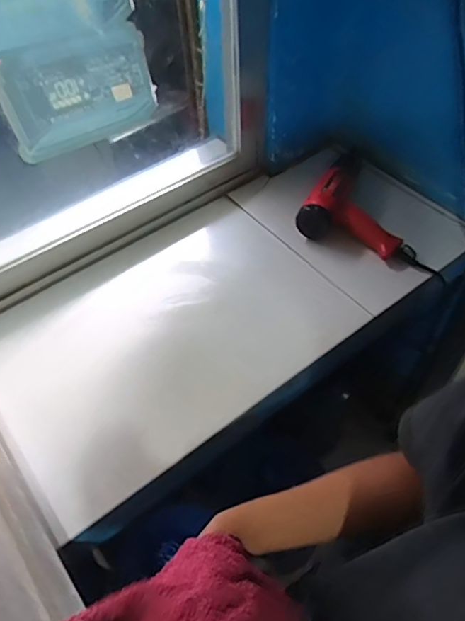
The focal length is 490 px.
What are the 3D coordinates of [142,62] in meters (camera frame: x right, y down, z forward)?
(-0.136, -0.376, 0.749)

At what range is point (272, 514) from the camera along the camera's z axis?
48.8cm

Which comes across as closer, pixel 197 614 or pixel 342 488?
pixel 197 614

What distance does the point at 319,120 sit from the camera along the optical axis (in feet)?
3.31

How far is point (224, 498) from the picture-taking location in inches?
42.52

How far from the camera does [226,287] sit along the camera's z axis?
2.899 ft

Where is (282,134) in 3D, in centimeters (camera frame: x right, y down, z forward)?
(10.3, -36.1, 101.3)

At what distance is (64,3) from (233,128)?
0.42m

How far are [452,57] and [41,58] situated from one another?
567 millimetres

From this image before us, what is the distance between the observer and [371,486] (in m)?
0.48

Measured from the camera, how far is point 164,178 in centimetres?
135.1

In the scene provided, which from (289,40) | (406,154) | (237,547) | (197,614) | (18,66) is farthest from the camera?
(406,154)

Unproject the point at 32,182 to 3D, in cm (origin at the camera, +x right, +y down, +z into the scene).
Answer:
(-39.9, -25.6, 98.6)

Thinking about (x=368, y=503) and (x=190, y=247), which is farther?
(x=190, y=247)

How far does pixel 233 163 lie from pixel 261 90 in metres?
0.15

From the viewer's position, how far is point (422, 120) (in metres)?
0.84

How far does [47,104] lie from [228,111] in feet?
1.36

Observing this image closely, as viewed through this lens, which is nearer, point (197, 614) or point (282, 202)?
point (197, 614)

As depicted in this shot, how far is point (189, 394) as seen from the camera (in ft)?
2.93

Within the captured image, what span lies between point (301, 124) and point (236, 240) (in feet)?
1.03

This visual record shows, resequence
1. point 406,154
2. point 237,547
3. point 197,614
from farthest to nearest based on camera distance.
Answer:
1. point 406,154
2. point 237,547
3. point 197,614

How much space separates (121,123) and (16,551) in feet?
2.08

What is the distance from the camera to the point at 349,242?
2.957ft
